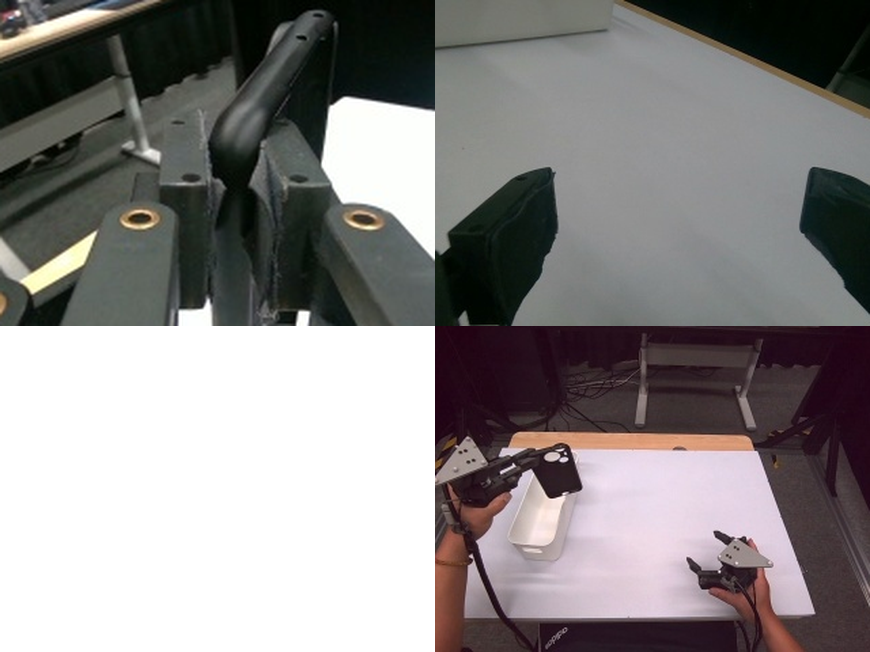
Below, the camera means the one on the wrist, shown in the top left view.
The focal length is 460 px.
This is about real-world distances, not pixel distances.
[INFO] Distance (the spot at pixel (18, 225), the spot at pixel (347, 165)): 5 ft
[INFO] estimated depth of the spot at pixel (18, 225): 6 ft
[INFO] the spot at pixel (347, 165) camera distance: 2 ft
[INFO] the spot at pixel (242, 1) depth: 5 ft
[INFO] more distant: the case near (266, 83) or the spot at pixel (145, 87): the spot at pixel (145, 87)
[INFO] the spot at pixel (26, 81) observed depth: 6 ft
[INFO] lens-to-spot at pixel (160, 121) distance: 8 ft
